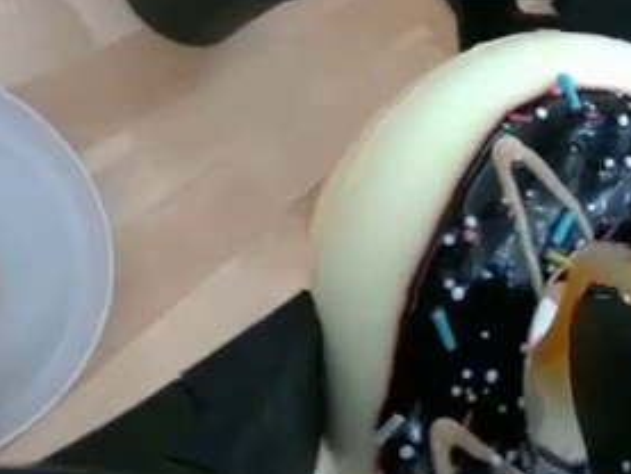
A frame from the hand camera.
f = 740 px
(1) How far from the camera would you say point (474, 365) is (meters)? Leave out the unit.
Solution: 0.095
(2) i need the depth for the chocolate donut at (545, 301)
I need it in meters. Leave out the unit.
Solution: 0.098
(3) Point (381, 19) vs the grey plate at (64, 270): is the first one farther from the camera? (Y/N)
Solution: Y
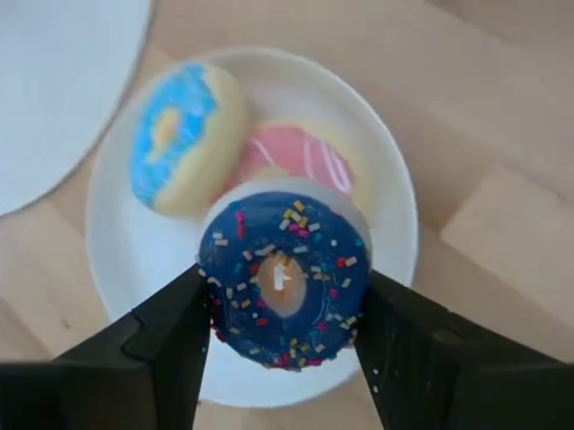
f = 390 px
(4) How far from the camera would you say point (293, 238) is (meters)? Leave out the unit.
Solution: 0.083
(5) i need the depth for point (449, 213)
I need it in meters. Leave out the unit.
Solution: 0.199
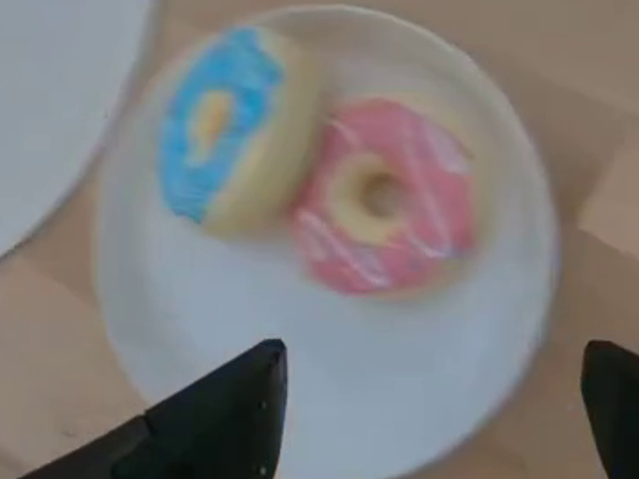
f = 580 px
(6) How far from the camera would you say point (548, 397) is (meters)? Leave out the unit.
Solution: 0.223
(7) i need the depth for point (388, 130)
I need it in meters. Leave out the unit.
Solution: 0.219
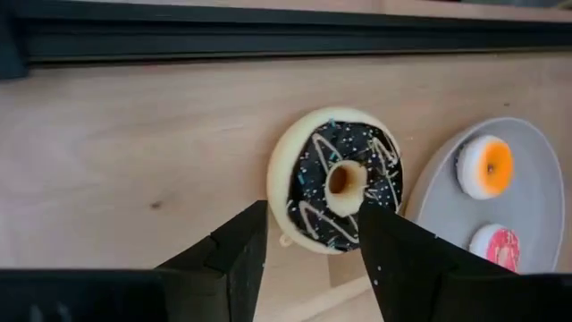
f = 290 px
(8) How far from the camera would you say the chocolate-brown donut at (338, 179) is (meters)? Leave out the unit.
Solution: 0.167
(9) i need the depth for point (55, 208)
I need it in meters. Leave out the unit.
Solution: 0.124
